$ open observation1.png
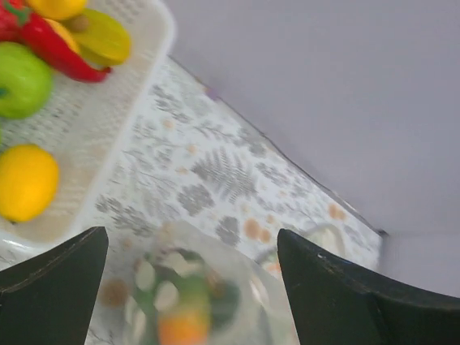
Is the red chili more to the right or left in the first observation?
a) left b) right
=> a) left
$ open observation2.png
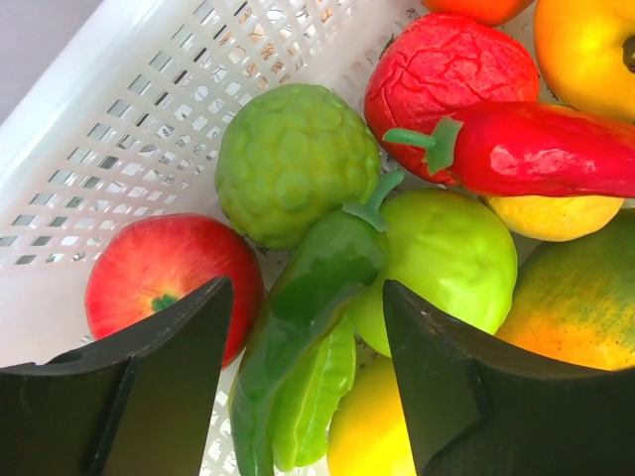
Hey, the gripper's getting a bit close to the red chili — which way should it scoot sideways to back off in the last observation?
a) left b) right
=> a) left
